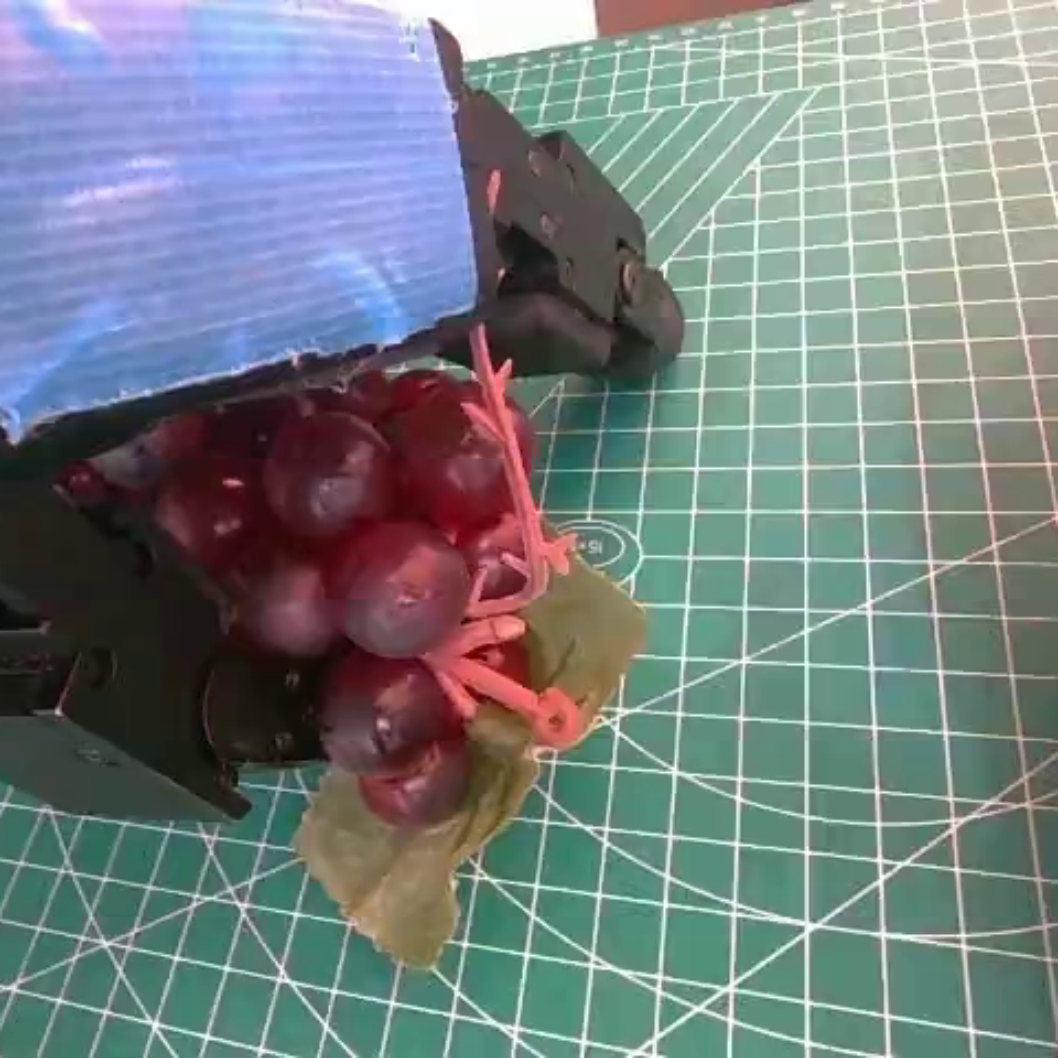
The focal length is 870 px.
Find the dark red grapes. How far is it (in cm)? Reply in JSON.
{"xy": [366, 560], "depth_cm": 9.7}
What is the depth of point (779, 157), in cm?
20.6
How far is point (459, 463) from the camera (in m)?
0.102
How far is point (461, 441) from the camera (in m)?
0.103
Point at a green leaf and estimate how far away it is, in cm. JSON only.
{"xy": [402, 884], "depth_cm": 12.0}
